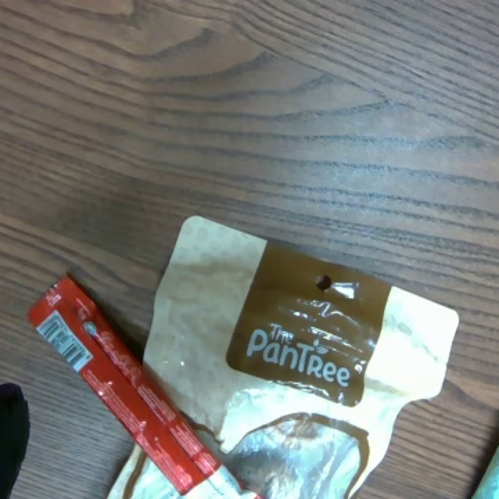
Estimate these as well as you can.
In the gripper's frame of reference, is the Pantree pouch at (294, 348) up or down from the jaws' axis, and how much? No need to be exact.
down 7 cm

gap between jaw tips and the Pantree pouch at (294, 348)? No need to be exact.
13 cm

